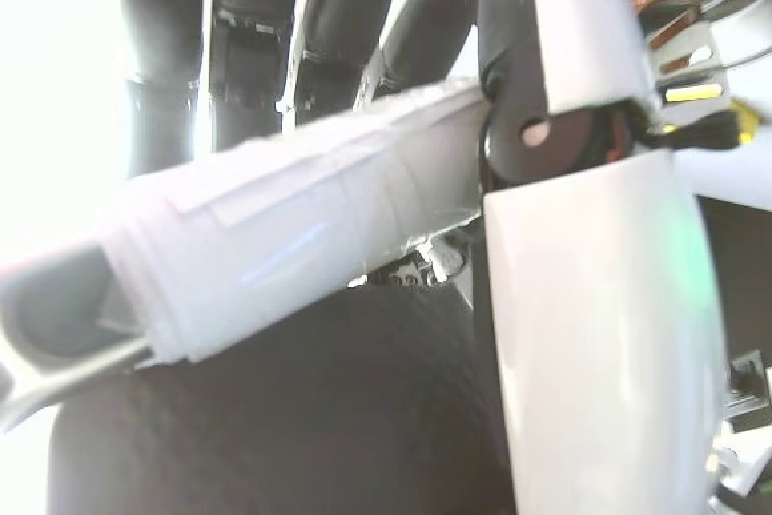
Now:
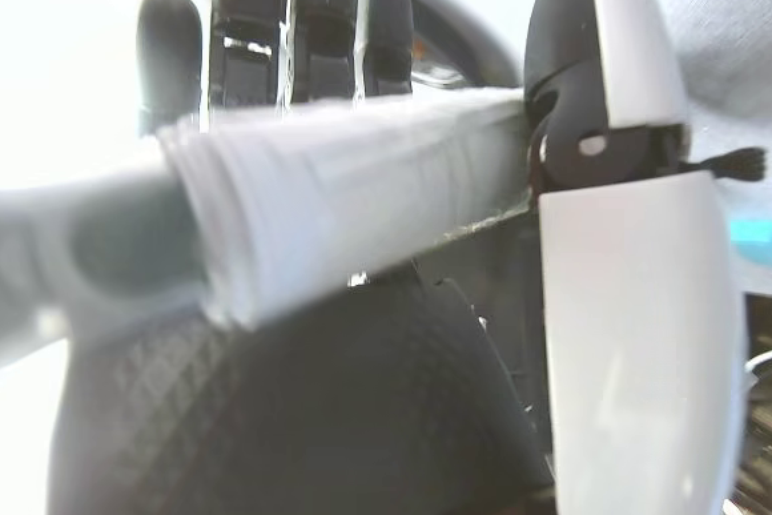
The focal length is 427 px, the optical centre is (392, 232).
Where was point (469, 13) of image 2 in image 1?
out of view
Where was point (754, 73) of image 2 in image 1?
out of view
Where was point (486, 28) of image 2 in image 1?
out of view
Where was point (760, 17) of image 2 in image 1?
out of view
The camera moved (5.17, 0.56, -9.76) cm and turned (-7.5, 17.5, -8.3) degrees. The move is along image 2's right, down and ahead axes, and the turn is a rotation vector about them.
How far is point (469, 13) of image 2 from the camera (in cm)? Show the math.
Same point in image 1: out of view, so can't triangulate
Estimated depth ≈ 20.0 cm
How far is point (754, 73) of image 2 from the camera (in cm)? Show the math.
Same point in image 1: out of view, so can't triangulate
Estimated depth ≈ 14.4 cm
